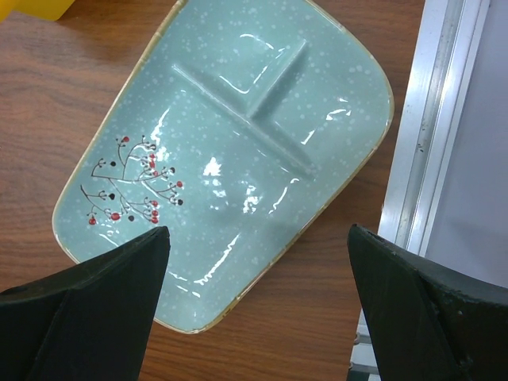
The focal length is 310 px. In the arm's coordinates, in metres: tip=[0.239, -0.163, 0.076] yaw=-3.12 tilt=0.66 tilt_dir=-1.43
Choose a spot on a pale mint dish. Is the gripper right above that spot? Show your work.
Pale mint dish: at (252, 106)
Going straight down, the gripper lands at: (266, 202)
Gap right in the picture ≈ -0.009 m
Gap up in the picture ≈ 0.061 m
Picture right, in the arm's axes = (cos(yaw), sin(yaw)) = (cos(-3.12), sin(-3.12)) = (-1.000, -0.022)
Picture up, in the arm's axes = (-sin(yaw), cos(yaw)) = (0.022, -1.000)
Move = gap right × picture right + gap up × picture up = -0.009 × (-1.000, -0.022) + 0.061 × (0.022, -1.000) = (0.010, -0.061) m
Target = tip + move = (0.239, -0.163) + (0.010, -0.061) = (0.249, -0.224) m
Distance to move = √(0.010² + (-0.061)²) = 0.062 m
Lined up (within 0.02 m)? 0.062 ≥ 0.02, so no
